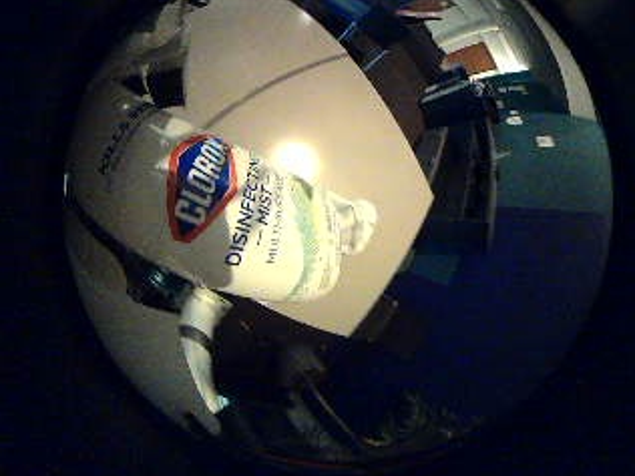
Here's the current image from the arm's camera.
Q1. am i right that point 352,65 is further from camera than point 402,250
Answer yes or no.
A1. No

Q2. What distance separates point 441,107 from the camera (meters)? Roughly is fine. Reply in plain English.
A2. Seen from the camera, point 441,107 lies at a depth of 1.18 m.

Q3. For point 338,165 and point 429,167, whose distance to the camera is larger? Reply in plain English.
A3. Seen from the camera, of point 338,165 and point 429,167 the further one is point 429,167.

Q4. Depth estimate for point 360,248, please. Give it in meters. Roughly is fine. Reply in plain English.
A4. Looking through the camera, point 360,248 is about 0.44 m away.

Q5. Estimate depth: point 368,229. Give it in meters. Roughly is fine. Reply in plain English.
A5. The z-distance from the camera to point 368,229 is 0.44 m.

